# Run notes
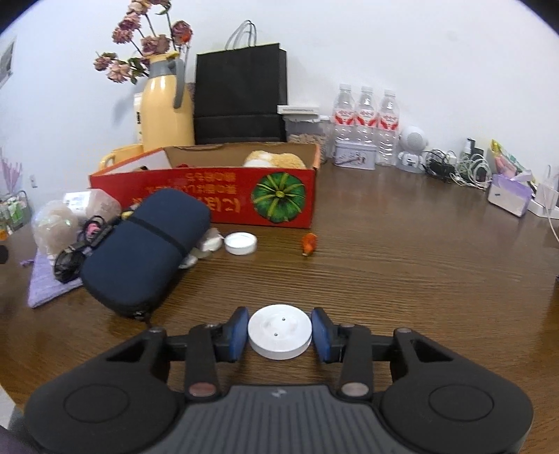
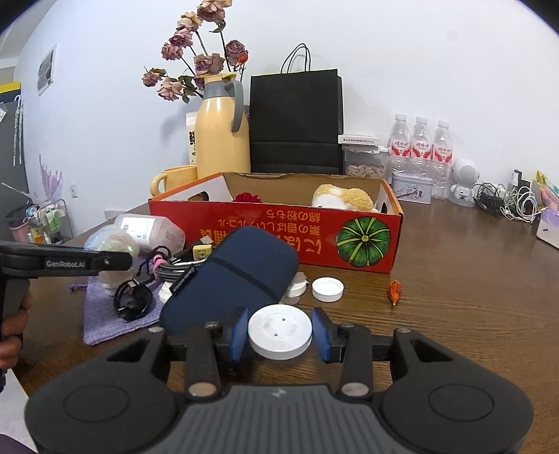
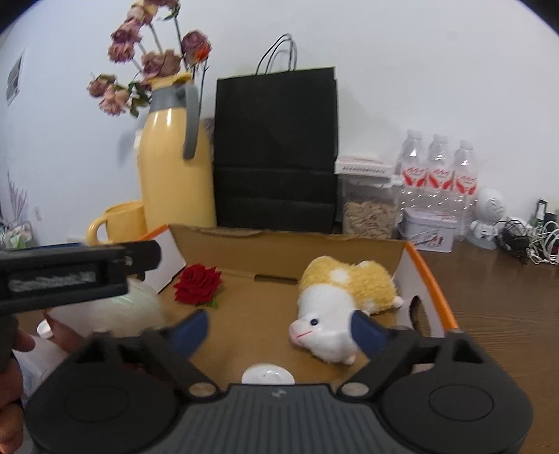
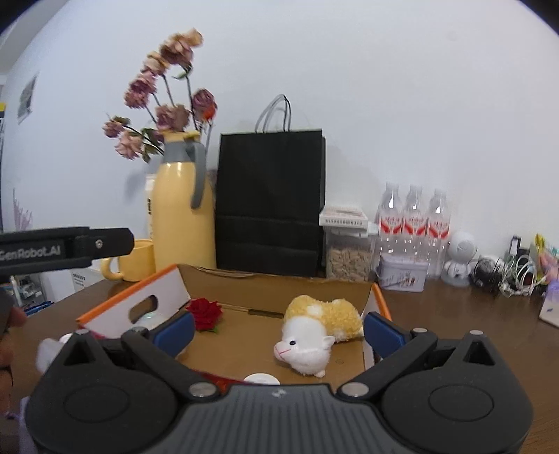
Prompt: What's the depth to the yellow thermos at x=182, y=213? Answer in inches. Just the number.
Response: 18.7

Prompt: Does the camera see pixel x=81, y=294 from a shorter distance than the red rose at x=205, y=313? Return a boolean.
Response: false

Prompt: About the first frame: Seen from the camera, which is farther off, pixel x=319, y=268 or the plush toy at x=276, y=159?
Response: plush toy at x=276, y=159

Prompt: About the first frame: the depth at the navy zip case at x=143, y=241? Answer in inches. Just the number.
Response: 7.5

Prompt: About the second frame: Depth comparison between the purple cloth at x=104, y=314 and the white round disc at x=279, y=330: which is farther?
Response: purple cloth

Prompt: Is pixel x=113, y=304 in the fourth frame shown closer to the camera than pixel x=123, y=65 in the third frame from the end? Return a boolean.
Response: true

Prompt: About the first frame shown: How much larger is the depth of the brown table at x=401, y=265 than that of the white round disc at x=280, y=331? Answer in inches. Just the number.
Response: 3.8

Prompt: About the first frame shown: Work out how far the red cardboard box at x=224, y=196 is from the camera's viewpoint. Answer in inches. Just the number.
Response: 11.3

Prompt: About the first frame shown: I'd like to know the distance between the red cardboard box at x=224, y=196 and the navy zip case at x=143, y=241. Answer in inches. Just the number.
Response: 4.7

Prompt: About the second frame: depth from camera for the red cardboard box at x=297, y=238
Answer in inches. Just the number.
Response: 11.3

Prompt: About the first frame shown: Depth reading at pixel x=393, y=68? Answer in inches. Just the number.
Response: 21.7

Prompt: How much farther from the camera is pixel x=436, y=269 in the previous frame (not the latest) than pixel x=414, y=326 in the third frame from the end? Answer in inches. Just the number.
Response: 6.8

